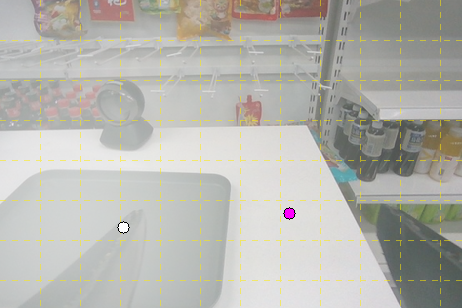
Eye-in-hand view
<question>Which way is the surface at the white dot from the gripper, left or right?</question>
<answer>Left</answer>
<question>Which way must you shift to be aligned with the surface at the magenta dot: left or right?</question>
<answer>Right</answer>
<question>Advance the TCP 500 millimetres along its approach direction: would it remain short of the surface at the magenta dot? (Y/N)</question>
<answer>N</answer>
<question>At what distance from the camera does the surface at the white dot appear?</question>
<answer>87 millimetres</answer>
